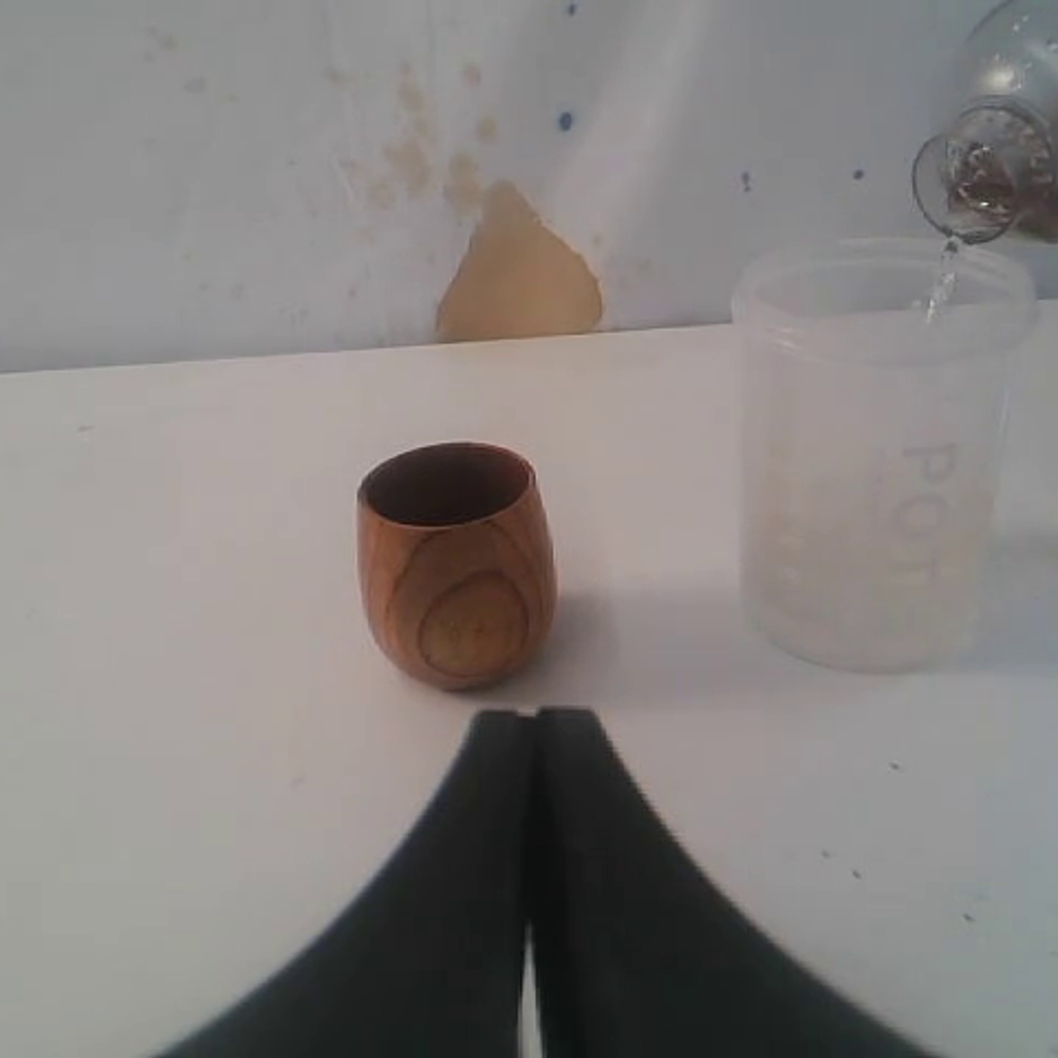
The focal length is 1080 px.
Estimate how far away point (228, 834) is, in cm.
35.5
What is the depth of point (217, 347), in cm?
73.7
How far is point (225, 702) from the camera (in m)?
0.41
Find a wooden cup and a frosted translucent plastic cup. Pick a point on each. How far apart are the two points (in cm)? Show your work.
Wooden cup: at (422, 585), depth ≈ 37.6 cm
Frosted translucent plastic cup: at (873, 402), depth ≈ 35.0 cm
Difference in the image plane ≈ 16.0 cm
Depth difference = 37.6 − 35.0 = 2.6 cm
Straight-line distance = √(difference in the image plane² + depth difference²) = √(16.0² + 2.6²) = 16.2 cm
